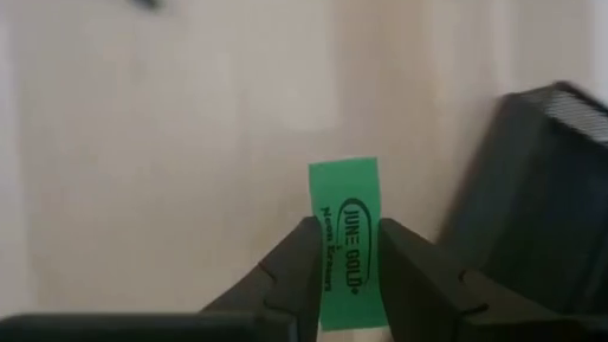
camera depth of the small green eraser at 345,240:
4.0 inches
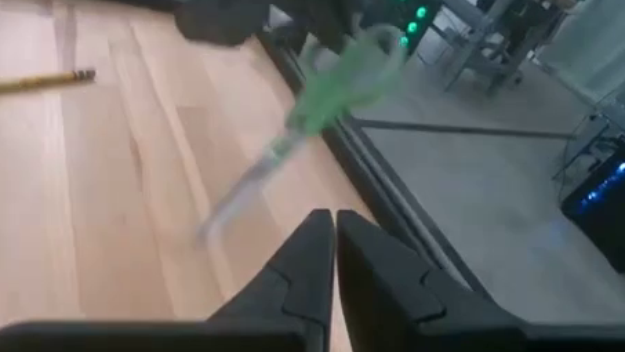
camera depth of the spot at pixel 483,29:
116.4 inches
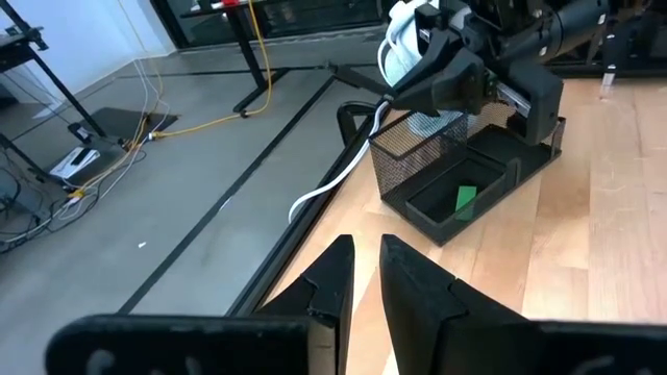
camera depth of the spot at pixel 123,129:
121.5 inches
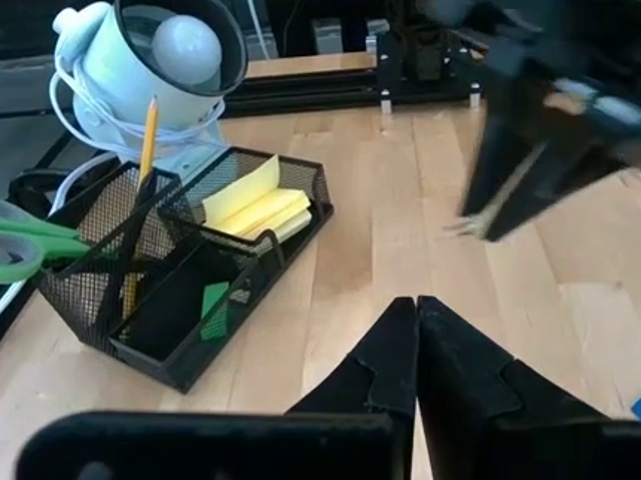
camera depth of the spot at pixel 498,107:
8.6 inches
